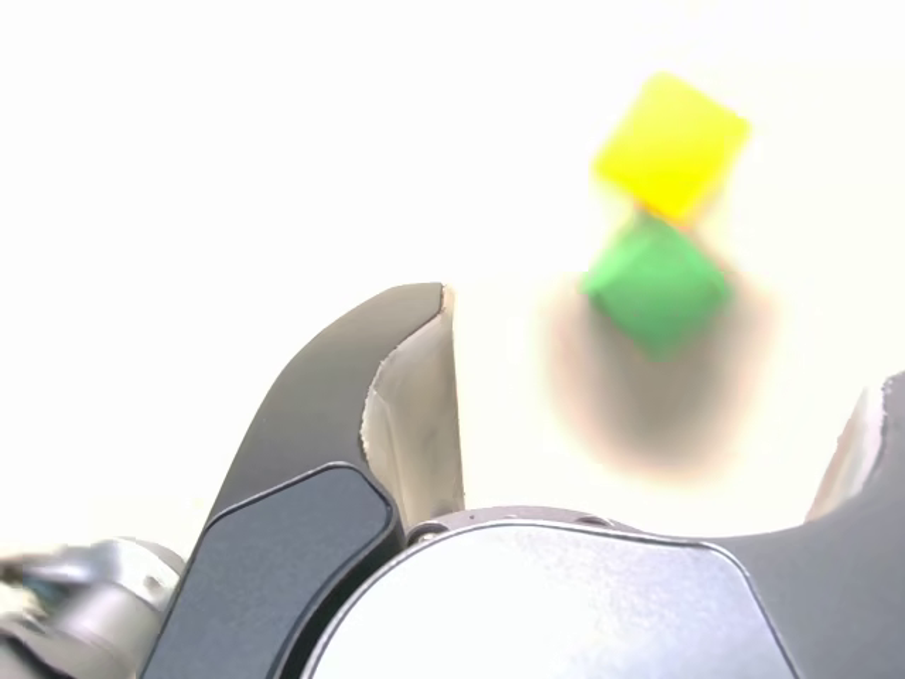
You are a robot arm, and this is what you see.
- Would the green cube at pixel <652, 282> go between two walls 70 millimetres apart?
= yes
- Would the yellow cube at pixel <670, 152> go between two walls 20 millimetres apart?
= no
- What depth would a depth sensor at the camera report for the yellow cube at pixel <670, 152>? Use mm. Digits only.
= 190
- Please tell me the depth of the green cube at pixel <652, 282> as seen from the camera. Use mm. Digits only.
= 211
